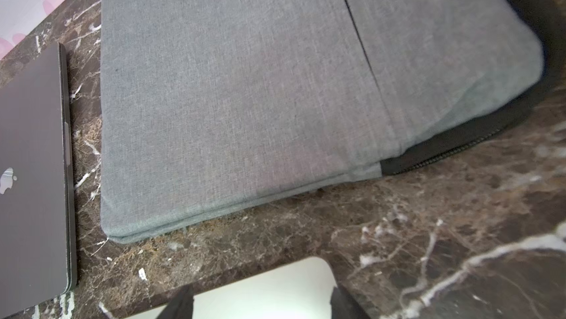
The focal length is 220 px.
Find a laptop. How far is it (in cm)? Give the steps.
Location: (16, 253)
Edges: (13, 313), (35, 59)
Apparent size = √((35 − 13)² + (313 − 59)²) = 255 px
Physical size ≈ 30.4 cm
Distance = focal length × physical size ÷ apparent size = 220 × 30.4 ÷ 255 = 26.2 cm
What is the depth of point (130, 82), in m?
0.200
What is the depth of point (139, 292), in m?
0.199
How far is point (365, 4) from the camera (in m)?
0.139
